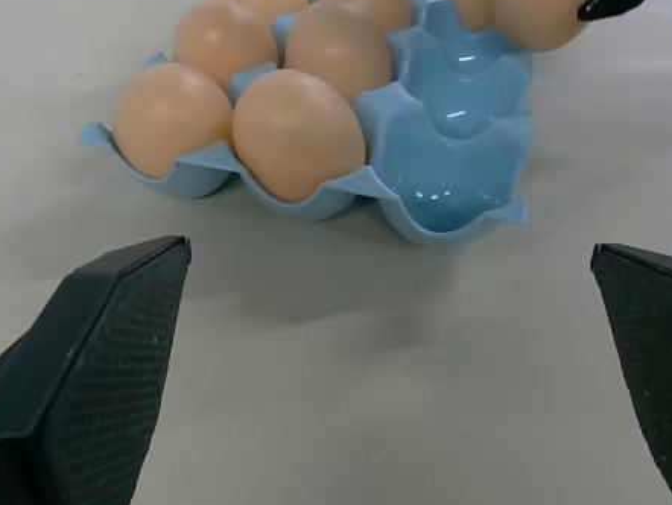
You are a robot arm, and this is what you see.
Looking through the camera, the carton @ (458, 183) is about 0.193 m away.
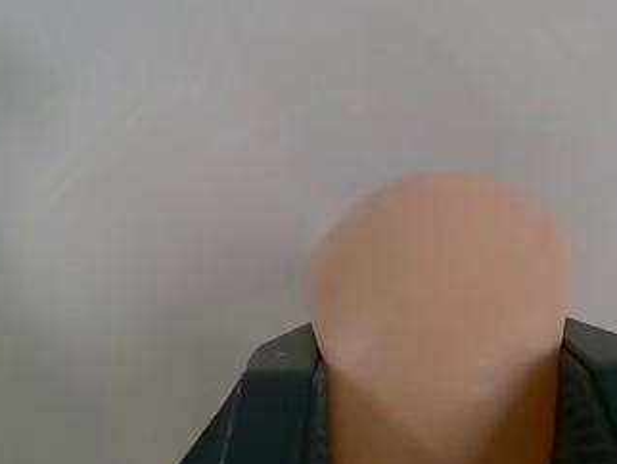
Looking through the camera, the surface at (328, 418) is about 0.080 m away.
